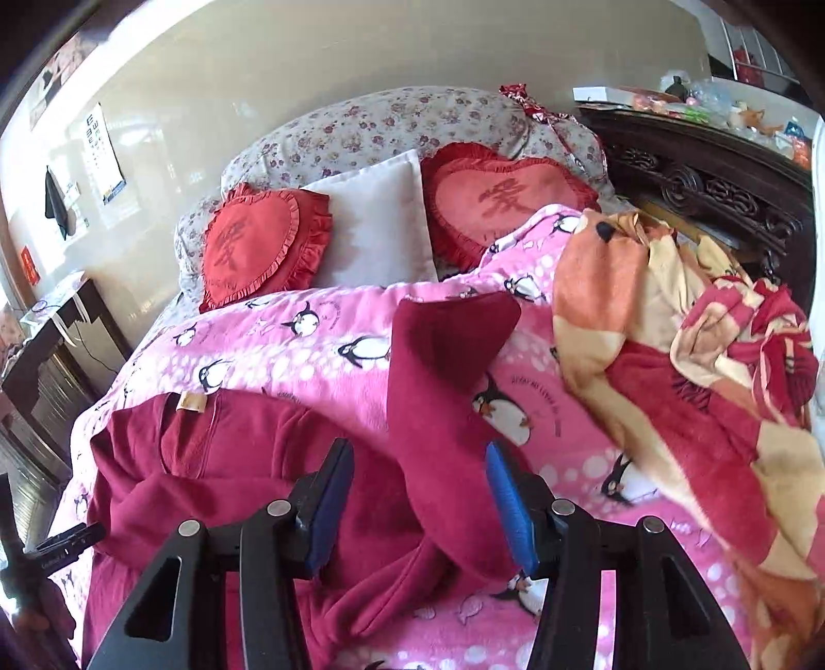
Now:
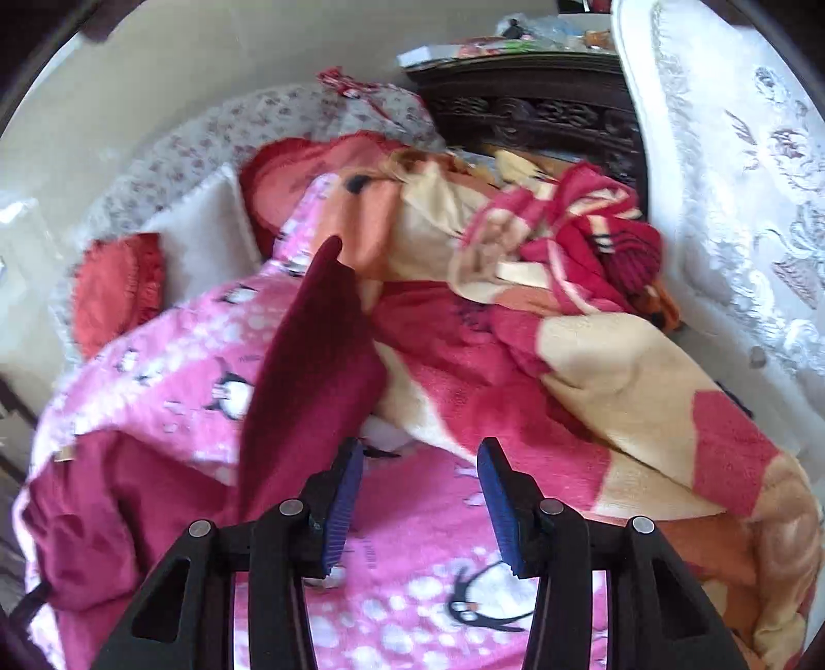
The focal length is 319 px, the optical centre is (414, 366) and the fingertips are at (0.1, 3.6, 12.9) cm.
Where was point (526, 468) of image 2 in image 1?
[739, 532]
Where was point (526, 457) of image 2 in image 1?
[741, 523]
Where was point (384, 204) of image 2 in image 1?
[634, 264]
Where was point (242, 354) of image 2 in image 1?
[513, 375]
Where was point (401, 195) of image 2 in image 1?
[648, 261]
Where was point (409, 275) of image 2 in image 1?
[637, 337]
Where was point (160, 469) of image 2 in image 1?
[378, 470]
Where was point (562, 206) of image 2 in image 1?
[765, 320]
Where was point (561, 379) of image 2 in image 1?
[761, 467]
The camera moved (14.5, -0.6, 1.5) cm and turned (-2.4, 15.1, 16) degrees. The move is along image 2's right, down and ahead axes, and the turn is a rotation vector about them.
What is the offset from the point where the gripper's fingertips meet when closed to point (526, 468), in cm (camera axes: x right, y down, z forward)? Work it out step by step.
Same point in image 1: (739, 532)
Lens distortion: too large to triangulate
Depth ≈ 14.4 cm
Right of the camera ≈ 5.5 cm
Down from the camera ≈ 5.0 cm
Offset = (right, down, depth) - fingertips = (5.5, 5.0, 14.4) - (0.1, 3.6, 12.9) = (5.4, 1.4, 1.5) cm
Would closing now pinch that exact spot? no
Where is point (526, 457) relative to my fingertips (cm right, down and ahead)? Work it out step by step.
Same point in image 1: (741, 523)
Lens distortion: too large to triangulate
Depth ≈ 14.6 cm
Right of the camera ≈ 5.5 cm
Down from the camera ≈ 4.5 cm
Offset = (right, down, depth) - fingertips = (5.5, 4.5, 14.6) - (0.1, 3.6, 12.9) = (5.4, 0.9, 1.7) cm
Would closing now pinch that exact spot? no
